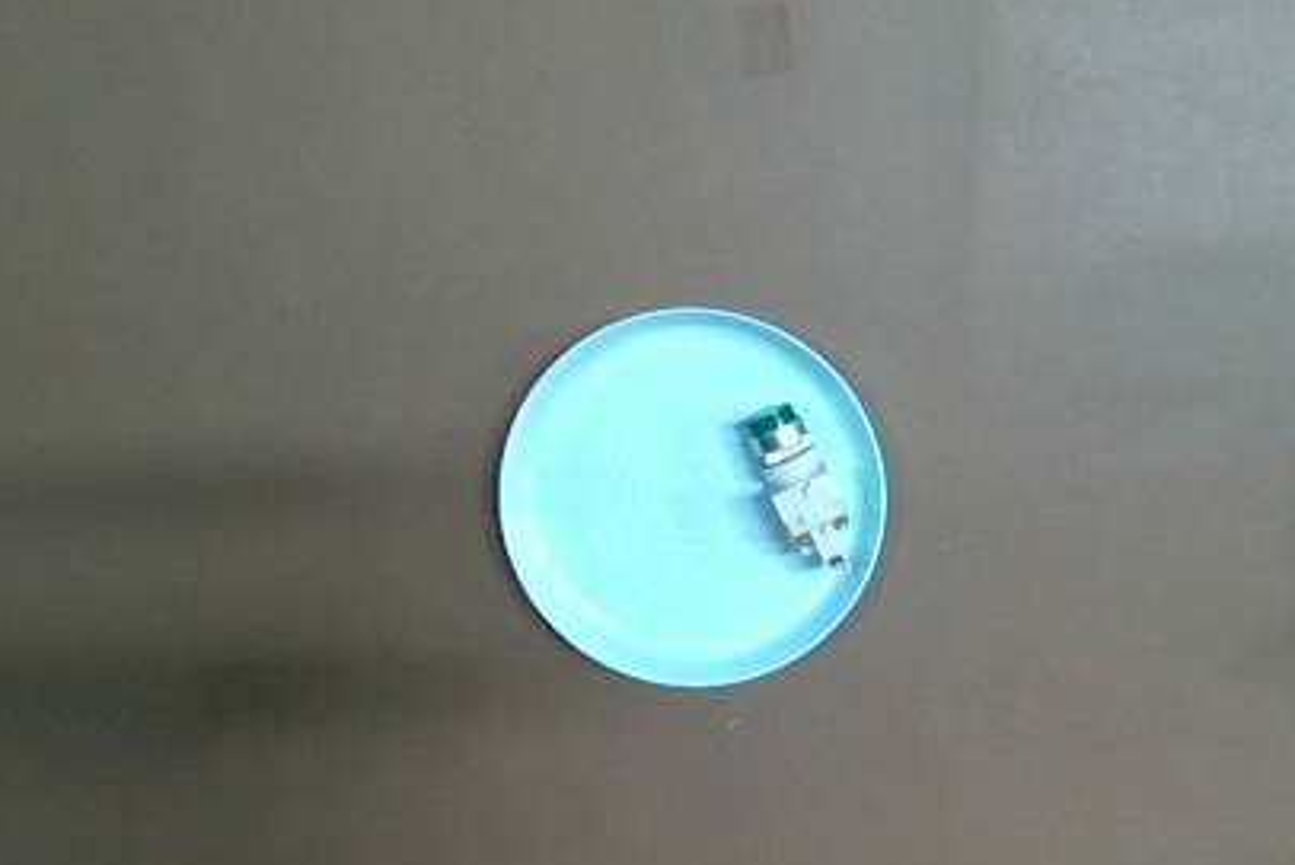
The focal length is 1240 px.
Operator: Could you tell me the width of the light blue plate?
Robot: 18.5 cm
Operator: distance camera the light blue plate
Robot: 60.8 cm
